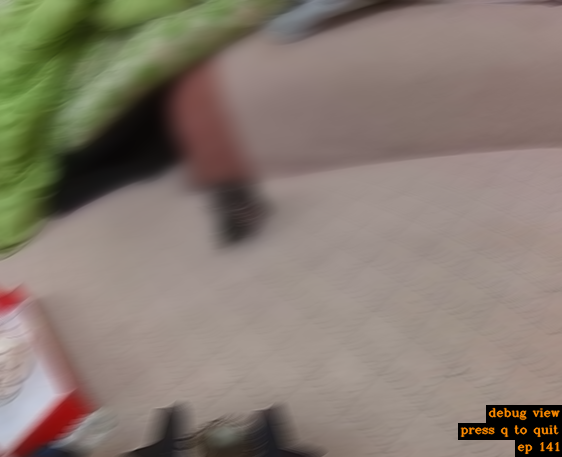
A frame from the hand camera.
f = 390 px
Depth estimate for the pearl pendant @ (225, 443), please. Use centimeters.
about 10.7 cm
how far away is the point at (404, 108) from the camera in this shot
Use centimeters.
about 44.1 cm
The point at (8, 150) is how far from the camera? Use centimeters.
about 50.0 cm
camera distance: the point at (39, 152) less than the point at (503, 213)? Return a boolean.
false
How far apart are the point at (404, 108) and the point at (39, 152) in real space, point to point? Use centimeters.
about 56.9 cm
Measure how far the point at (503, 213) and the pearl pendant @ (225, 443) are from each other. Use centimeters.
about 31.7 cm
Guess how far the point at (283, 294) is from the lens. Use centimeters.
about 30.0 cm
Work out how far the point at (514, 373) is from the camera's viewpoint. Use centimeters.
about 19.3 cm
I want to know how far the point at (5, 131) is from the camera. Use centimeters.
about 49.2 cm
